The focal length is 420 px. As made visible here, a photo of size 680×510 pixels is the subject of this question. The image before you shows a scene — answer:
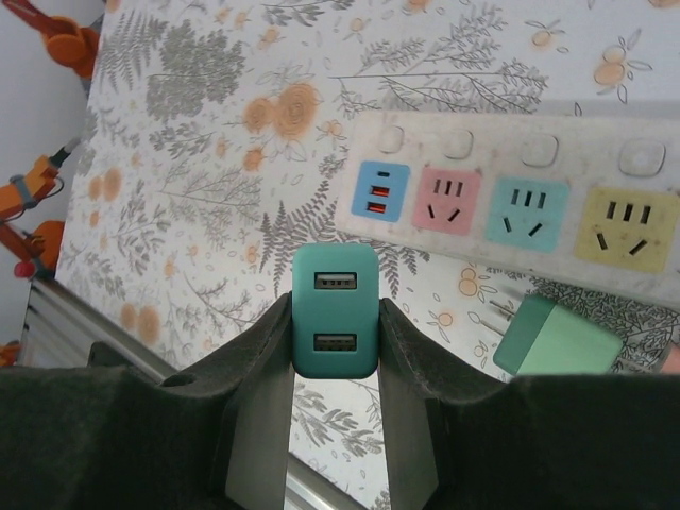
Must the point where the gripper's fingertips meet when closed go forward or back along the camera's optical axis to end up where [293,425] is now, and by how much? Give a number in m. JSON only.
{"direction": "back", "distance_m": 0.055}

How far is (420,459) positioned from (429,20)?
0.285m

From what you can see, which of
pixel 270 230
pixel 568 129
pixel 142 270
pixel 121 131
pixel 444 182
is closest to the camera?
pixel 568 129

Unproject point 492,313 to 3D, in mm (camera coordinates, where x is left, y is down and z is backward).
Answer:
(-86, 35, -239)

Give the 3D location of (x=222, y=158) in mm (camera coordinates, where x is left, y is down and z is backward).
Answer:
(109, -86, -382)

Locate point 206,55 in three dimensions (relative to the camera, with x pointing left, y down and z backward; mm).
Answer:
(132, -193, -405)

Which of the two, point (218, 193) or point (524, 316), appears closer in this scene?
point (524, 316)

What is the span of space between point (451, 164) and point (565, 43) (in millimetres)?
91

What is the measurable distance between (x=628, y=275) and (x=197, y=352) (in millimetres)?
340

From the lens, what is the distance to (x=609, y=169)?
185mm

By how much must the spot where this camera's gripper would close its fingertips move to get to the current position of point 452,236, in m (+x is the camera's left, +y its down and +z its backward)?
(-0.061, -0.028, -0.075)

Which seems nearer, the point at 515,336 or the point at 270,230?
the point at 515,336

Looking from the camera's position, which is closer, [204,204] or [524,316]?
[524,316]

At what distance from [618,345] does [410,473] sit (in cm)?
16.3

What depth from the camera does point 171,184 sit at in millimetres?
424

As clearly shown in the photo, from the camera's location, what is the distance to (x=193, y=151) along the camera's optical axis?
406 millimetres

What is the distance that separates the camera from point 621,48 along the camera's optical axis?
8.32 inches

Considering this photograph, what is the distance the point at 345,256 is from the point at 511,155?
13.1cm

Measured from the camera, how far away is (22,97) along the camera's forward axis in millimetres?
542

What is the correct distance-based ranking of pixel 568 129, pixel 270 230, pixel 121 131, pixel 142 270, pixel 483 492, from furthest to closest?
1. pixel 121 131
2. pixel 142 270
3. pixel 270 230
4. pixel 568 129
5. pixel 483 492

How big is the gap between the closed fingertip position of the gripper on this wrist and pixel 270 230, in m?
0.205

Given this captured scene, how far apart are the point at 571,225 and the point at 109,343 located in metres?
0.480

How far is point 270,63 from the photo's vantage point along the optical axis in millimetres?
354

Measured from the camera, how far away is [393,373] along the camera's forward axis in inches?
3.19

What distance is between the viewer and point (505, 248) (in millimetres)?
208

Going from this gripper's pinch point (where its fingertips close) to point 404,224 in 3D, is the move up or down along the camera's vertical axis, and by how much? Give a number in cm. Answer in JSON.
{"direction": "up", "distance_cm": 3.6}

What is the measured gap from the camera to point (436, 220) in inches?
9.05
